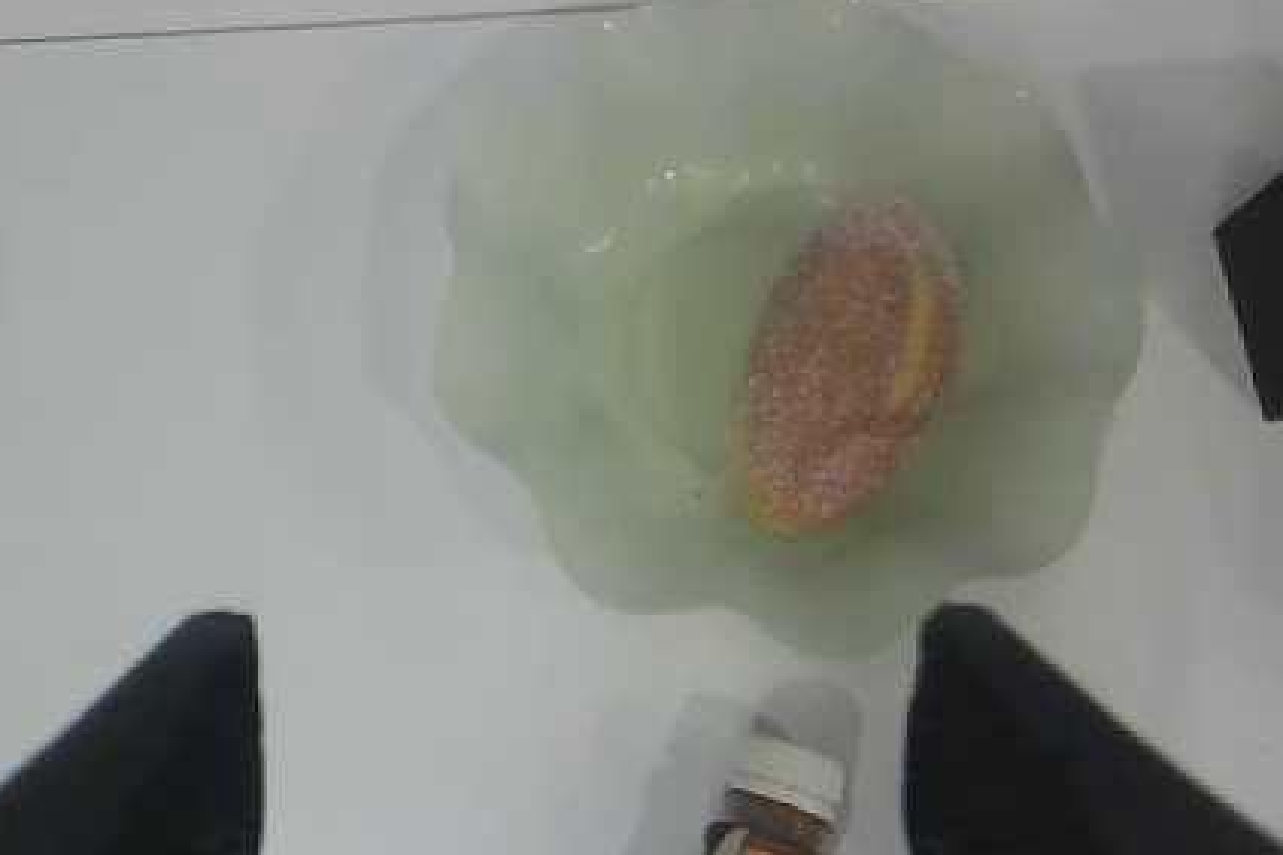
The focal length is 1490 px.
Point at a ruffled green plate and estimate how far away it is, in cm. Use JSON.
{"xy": [653, 153], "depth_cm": 51.6}
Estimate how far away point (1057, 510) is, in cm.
45.0
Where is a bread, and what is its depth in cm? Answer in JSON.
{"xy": [853, 356], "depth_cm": 44.8}
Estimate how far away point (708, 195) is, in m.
0.53
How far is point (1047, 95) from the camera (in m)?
0.55
